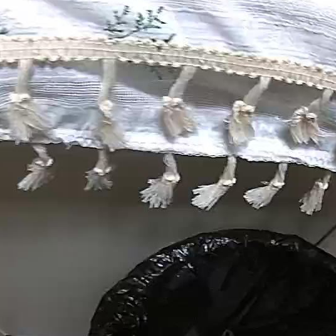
<question>Tell me how far into the scene the white ribbed tablecloth seen at x=148, y=0 sits, measured from the camera.
A) 21 inches
B) 11 inches
C) 5 inches</question>
<answer>C) 5 inches</answer>
<question>What's the distance from my viewpoint to the spot at pixel x=318, y=332?
A) 13 inches
B) 7 inches</question>
<answer>A) 13 inches</answer>
<question>What's the camera's distance to the spot at pixel x=56, y=298?
A) 39 inches
B) 19 inches</question>
<answer>B) 19 inches</answer>
<question>What distance separates the spot at pixel x=97, y=69 from the camera?
A) 4 inches
B) 8 inches
C) 6 inches
D) 3 inches</question>
<answer>C) 6 inches</answer>
<question>Give me the depth of the spot at pixel x=92, y=181.
A) 4 inches
B) 8 inches
C) 1 inch
D) 2 inches</question>
<answer>B) 8 inches</answer>
<question>distance camera the spot at pixel x=26, y=328
A) 26 inches
B) 57 inches</question>
<answer>A) 26 inches</answer>
<question>Please give distance of the white ribbed tablecloth seen at x=148, y=0 from the spot at pixel x=26, y=328.
A) 14 inches
B) 28 inches</question>
<answer>B) 28 inches</answer>
